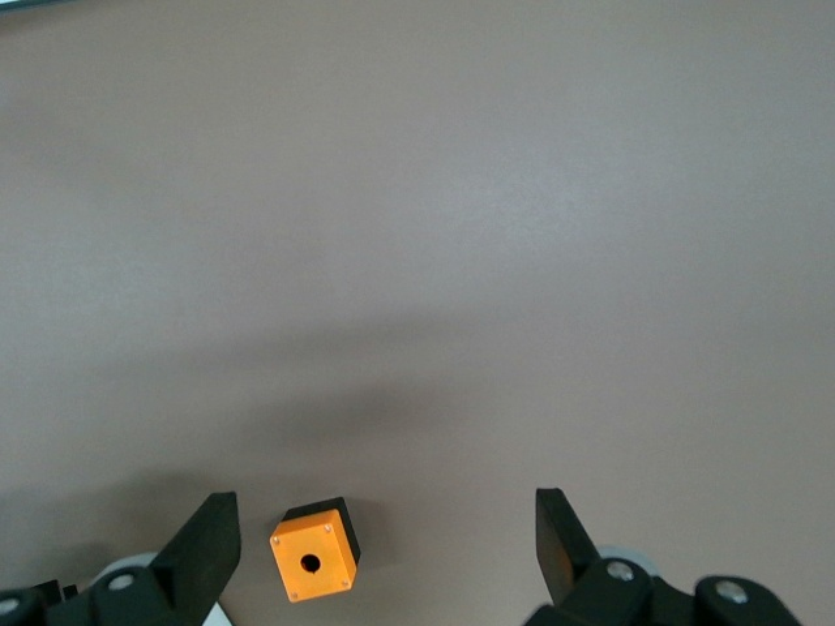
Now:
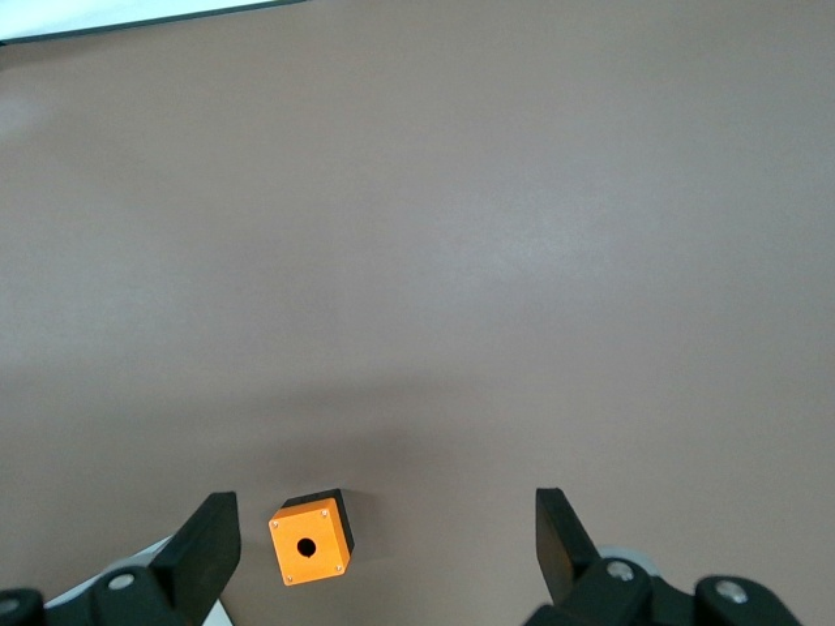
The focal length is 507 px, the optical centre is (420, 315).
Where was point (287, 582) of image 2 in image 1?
[292, 598]
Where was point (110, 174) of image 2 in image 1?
[72, 169]
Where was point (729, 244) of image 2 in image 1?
[757, 225]
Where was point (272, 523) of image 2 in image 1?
[273, 540]
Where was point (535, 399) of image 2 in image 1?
[547, 399]
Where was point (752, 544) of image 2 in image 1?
[775, 540]
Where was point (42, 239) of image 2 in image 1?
[4, 244]
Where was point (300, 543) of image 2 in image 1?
[304, 559]
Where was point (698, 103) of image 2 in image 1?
[724, 67]
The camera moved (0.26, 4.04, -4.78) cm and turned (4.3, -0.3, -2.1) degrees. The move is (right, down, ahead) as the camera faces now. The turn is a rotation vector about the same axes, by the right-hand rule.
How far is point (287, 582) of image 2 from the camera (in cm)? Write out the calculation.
Same point in image 1: (292, 598)
Lens distortion: small
Without the rotation = (292, 598) rotated by (-4.3, 0.3, 2.1) degrees = (278, 645)
Disparity in y = 645 - 582 = 63 px
Pixels from centre = 645 - 315 = 330 px
Depth = (focal length * move down - pixels from centre * move ahead) / disparity = (507 * 4.04 - 330 * (-4.78)) / 63 = (2048.28 - (-1577.4)) / 63 = 3625.68 / 63 = 57.6 cm
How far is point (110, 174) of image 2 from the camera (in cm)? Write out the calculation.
Same point in image 1: (72, 169)
Lens distortion: small
Without the rotation = (72, 169) rotated by (-4.3, 0.3, 2.1) degrees = (87, 198)
Disparity in y = 198 - 174 = 24 px
Pixels from centre = 198 - 315 = -117 px
Depth = (focal length * move down - pixels from centre * move ahead) / disparity = (507 * 4.04 - (-117) * (-4.78)) / 24 = (2048.28 - 559.26) / 24 = 1489.02 / 24 = 62.0 cm
